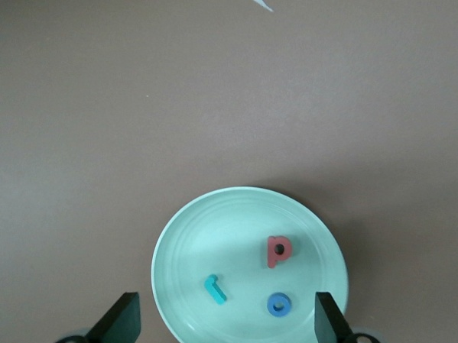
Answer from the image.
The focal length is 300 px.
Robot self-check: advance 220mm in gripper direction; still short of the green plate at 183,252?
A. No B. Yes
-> A
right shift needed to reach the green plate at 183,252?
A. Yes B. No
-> B
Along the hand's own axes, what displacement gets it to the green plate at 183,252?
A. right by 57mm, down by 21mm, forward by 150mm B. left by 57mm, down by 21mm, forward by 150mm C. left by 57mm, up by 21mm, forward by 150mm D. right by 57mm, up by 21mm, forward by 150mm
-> B
